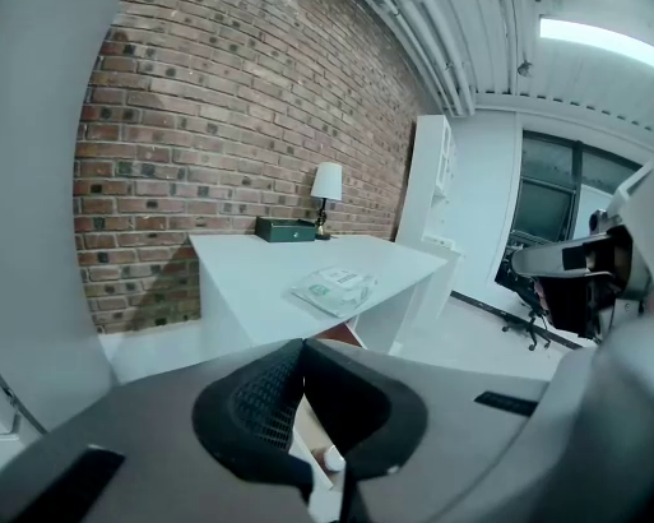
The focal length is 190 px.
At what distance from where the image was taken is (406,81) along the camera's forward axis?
4.539ft

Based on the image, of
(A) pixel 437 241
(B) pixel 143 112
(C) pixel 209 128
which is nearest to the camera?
(B) pixel 143 112

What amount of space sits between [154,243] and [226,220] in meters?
0.303

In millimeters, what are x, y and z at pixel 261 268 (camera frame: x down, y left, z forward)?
(21, 179, 513)

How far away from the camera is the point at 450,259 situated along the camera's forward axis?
5.405 ft

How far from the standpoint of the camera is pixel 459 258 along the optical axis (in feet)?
5.345

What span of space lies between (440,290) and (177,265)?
1996 mm

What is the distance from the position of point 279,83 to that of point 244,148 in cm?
37.2

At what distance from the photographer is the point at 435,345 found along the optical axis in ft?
5.272

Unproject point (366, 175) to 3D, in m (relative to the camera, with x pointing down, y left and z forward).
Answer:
(-0.638, -0.307, 1.361)

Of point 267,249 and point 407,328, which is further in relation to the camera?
point 407,328

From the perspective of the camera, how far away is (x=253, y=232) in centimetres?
85.5

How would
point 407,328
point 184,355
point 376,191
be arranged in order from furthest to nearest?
1. point 376,191
2. point 407,328
3. point 184,355

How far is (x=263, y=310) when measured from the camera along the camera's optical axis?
0.340m

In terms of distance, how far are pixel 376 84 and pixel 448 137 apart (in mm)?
1044

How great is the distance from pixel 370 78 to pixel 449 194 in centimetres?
197.2

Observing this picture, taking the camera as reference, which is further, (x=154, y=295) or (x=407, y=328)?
(x=407, y=328)

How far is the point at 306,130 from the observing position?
858mm

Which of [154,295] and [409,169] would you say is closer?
[154,295]

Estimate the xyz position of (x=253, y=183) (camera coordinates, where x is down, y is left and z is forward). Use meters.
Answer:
(-0.345, 0.321, 0.764)

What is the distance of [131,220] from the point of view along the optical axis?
0.463 metres

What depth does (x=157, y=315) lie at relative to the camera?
63.4cm

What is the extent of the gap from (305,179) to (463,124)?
307.7 cm
